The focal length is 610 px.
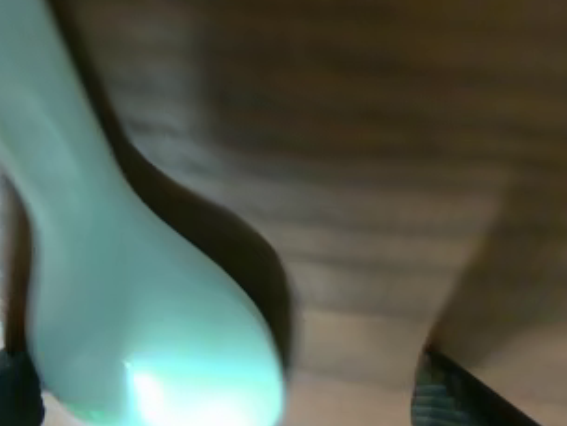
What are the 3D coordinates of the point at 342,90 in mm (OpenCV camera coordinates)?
(7, -14, 69)

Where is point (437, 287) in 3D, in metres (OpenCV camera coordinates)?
(0.022, 0.010, 0.090)

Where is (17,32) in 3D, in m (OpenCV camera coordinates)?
(-0.028, -0.019, 0.060)

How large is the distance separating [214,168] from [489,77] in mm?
34

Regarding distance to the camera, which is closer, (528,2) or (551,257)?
(528,2)

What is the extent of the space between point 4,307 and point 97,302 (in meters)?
0.016

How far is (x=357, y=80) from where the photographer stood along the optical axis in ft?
0.226

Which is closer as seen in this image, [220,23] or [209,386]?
[220,23]

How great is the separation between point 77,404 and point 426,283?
2.26 inches

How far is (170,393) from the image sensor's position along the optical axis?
0.092 m

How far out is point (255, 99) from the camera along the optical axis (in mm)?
69

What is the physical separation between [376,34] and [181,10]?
21 mm

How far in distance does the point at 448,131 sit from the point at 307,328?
1.46 inches

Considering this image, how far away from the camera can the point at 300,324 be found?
3.65 inches

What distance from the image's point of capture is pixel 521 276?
0.089 meters

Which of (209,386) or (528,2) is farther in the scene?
(209,386)

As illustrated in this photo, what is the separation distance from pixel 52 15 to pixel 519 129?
5.5cm

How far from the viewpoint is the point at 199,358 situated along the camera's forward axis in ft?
0.290

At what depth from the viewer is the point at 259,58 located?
6.6cm

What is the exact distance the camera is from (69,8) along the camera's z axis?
0.199 feet

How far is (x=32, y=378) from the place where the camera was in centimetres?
9.2
